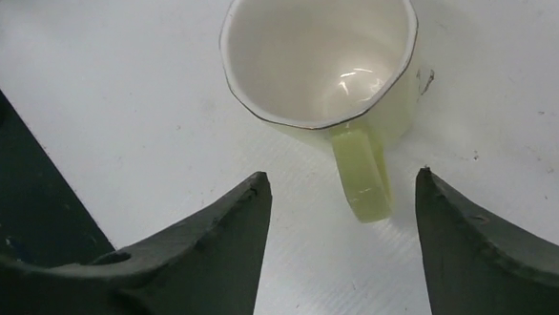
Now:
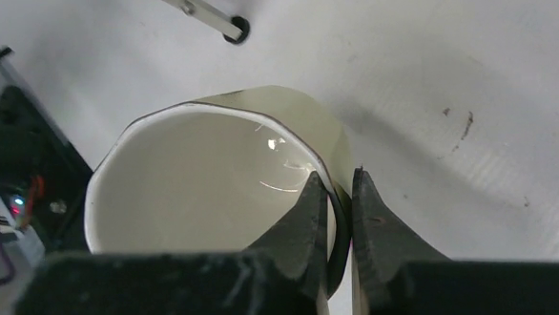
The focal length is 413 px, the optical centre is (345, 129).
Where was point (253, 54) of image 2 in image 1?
out of view
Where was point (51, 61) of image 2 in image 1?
out of view
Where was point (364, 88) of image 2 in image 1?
hidden
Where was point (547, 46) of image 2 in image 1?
[506, 20]
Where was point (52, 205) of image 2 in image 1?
out of view
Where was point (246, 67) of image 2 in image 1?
[211, 8]
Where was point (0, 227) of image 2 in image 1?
out of view
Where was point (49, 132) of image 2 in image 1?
out of view
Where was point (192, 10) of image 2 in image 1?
out of view
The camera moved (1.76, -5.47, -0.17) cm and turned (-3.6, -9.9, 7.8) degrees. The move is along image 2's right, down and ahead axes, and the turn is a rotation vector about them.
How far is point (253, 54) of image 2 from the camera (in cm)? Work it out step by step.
In image 1: out of view, so can't triangulate
Depth by eye ≈ 33.5 cm
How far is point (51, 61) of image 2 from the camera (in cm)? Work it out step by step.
In image 1: out of view, so can't triangulate
Depth by eye ≈ 45.1 cm
